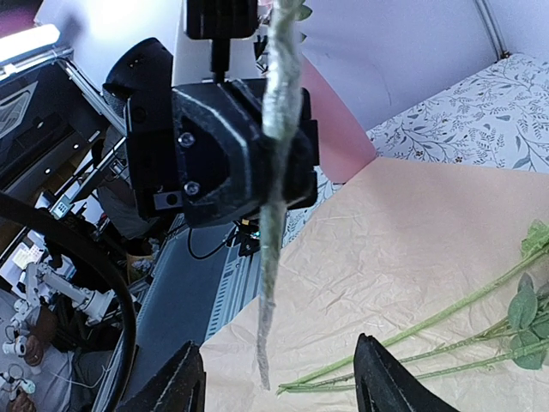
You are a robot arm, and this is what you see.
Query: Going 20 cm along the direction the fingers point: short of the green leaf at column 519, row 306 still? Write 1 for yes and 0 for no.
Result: 0
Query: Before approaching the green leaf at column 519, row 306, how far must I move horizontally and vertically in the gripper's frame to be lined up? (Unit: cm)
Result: The alignment correction needed for the green leaf at column 519, row 306 in gripper coordinates is 22.7 cm to the right and 8.2 cm down.
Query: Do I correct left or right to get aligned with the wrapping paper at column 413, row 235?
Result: Right, as far as I can tell.
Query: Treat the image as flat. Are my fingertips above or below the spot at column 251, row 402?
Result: In the image, the fingertips are above the spot at column 251, row 402.
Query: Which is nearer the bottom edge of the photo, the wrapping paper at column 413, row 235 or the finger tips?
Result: The finger tips are closer to the bottom edge than the wrapping paper at column 413, row 235.
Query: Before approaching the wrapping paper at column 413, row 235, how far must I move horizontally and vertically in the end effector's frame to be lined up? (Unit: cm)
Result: The gripper should go 19.0 cm to the right and 11.1 cm down.
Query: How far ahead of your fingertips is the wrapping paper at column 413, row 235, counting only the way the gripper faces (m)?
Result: About 0.259 m.
